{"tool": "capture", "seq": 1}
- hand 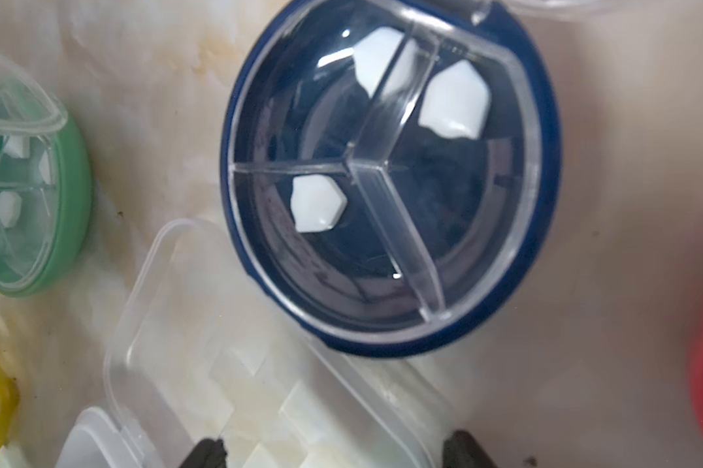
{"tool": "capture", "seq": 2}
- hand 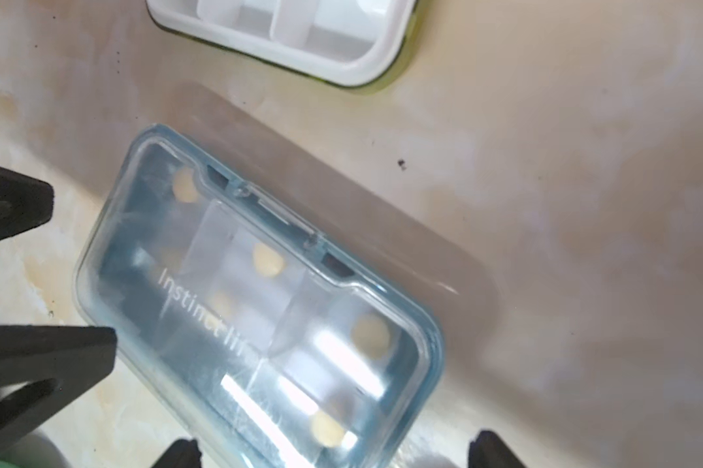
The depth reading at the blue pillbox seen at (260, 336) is 14.8 centimetres.
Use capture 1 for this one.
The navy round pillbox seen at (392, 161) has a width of 7.4 centimetres.
